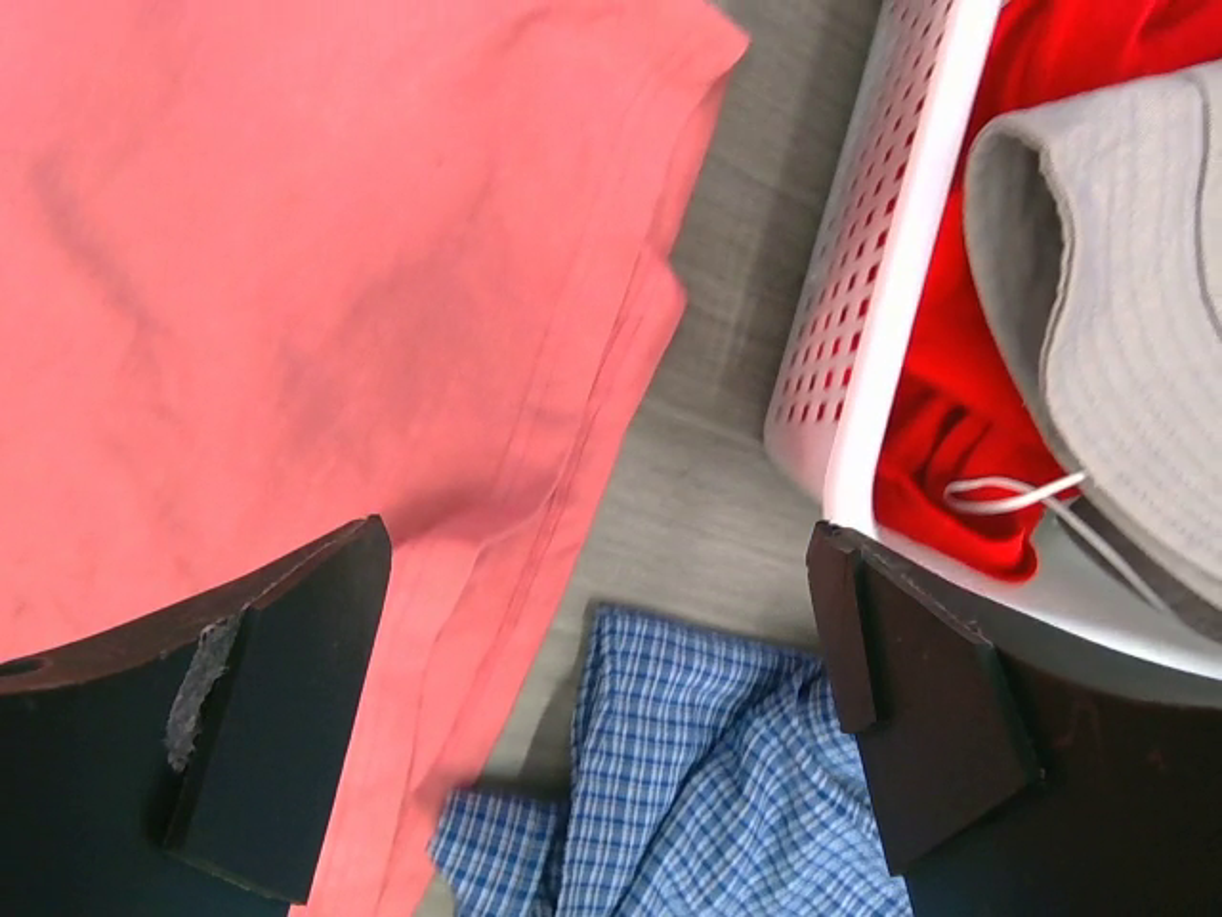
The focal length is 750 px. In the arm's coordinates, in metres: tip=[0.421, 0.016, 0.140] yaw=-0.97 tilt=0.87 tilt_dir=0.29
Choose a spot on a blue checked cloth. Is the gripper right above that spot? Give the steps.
Blue checked cloth: at (718, 803)
Going straight down, the gripper lands at: (484, 489)
Offset right in the image ≈ 0.084 m
Offset up in the image ≈ -0.117 m
Image right, in the arm's axes = (cos(yaw), sin(yaw)) = (cos(-0.97), sin(-0.97)) = (0.565, -0.825)
Image up, in the arm's axes = (-sin(yaw), cos(yaw)) = (0.825, 0.565)
Move = offset right * image right + offset up * image up = 0.084 * (0.565, -0.825) + (-0.117) * (0.825, 0.565) = (-0.049, -0.135) m
Goal = tip + move = (0.421, 0.016) + (-0.049, -0.135) = (0.372, -0.119) m
Distance to move = sqrt((-0.049)^2 + (-0.135)^2) = 0.144 m
Lined up (within 0.02 m)? 0.144 >= 0.02, so no
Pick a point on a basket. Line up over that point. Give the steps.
Basket: at (905, 209)
Going straight down, the gripper lands at: (484, 489)
Offset right in the image ≈ 0.089 m
Offset up in the image ≈ 0.080 m
Image right, in the arm's axes = (cos(yaw), sin(yaw)) = (cos(-0.97), sin(-0.97)) = (0.565, -0.825)
Image up, in the arm's axes = (-sin(yaw), cos(yaw)) = (0.825, 0.565)
Move = offset right * image right + offset up * image up = 0.089 * (0.565, -0.825) + 0.080 * (0.825, 0.565) = (0.116, -0.028) m
Goal = tip + move = (0.421, 0.016) + (0.116, -0.028) = (0.537, -0.012) m
Distance to move = sqrt(0.116^2 + (-0.028)^2) = 0.119 m
Already lined up (within 0.02 m)? 0.119 >= 0.02, so no
